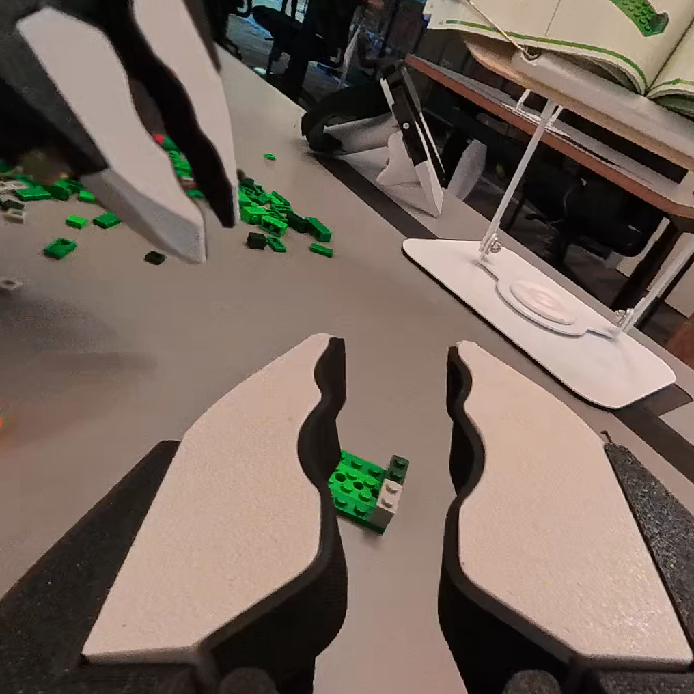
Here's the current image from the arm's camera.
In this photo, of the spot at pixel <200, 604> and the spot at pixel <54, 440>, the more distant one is the spot at pixel <54, 440>.
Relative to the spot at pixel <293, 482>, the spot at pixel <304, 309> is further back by 247 mm.
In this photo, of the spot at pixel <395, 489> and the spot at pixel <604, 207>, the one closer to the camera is the spot at pixel <395, 489>.
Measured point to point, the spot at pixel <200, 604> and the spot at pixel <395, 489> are 153 mm apart.
